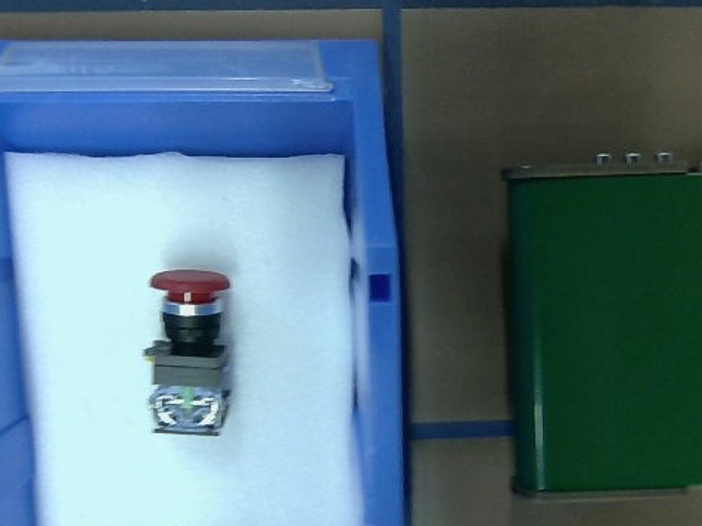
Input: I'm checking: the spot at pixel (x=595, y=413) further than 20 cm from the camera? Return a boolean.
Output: True
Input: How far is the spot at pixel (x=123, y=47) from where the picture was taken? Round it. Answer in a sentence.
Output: The spot at pixel (x=123, y=47) sits 33 cm from the camera.
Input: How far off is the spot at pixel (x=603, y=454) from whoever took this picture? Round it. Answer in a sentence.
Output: Seen from the camera, the spot at pixel (x=603, y=454) lies at a depth of 33 cm.
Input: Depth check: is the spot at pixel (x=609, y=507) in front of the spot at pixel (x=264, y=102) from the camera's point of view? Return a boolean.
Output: False
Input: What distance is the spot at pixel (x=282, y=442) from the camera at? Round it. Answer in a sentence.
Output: Seen from the camera, the spot at pixel (x=282, y=442) lies at a depth of 36 cm.
